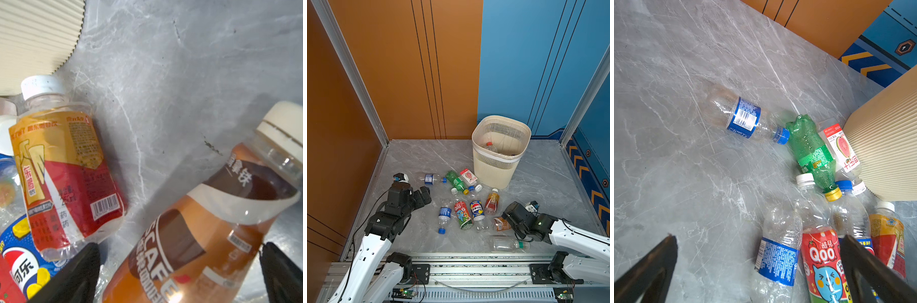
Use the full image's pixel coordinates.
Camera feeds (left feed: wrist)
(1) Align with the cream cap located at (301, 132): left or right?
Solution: Right, as far as I can tell.
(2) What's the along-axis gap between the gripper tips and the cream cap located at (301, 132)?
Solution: Looks like 1.3 centimetres.
